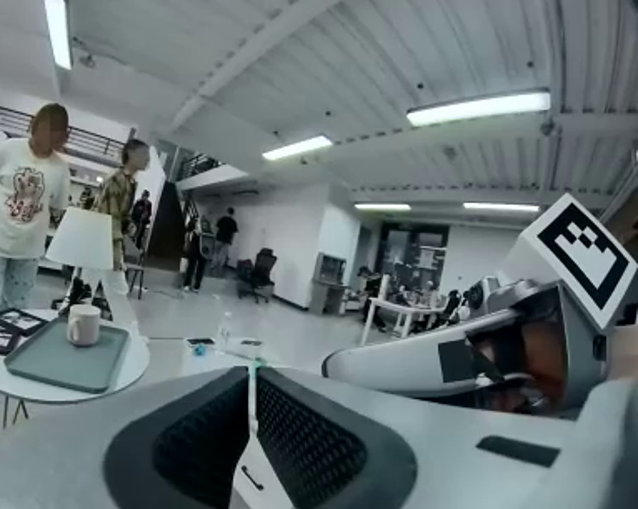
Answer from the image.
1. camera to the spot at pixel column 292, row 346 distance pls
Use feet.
Close to 9.6 feet.
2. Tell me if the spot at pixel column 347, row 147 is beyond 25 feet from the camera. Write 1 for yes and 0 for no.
0
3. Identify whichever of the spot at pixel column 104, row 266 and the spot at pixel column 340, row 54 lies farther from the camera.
The spot at pixel column 340, row 54.
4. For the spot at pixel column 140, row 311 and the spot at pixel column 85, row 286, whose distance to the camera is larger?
That's the spot at pixel column 140, row 311.
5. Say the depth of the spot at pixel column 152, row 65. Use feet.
Roughly 6.6 feet from the viewpoint.
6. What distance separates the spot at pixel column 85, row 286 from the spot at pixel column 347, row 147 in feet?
About 12.3 feet apart.
